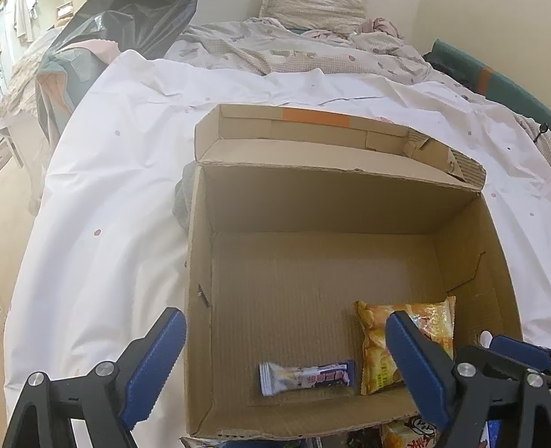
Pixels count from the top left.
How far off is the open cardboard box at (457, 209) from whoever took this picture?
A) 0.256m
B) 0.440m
A
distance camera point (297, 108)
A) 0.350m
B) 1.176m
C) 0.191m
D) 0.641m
A
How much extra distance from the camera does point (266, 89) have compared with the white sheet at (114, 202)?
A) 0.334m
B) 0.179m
A
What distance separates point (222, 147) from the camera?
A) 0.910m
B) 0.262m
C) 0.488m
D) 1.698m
B
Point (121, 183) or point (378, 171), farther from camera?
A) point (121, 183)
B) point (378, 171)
A
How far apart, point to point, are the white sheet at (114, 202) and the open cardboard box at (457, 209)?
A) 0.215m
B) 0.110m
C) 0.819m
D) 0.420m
D
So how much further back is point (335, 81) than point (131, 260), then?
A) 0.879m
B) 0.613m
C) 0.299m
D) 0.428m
D
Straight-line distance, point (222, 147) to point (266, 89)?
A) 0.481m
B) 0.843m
A
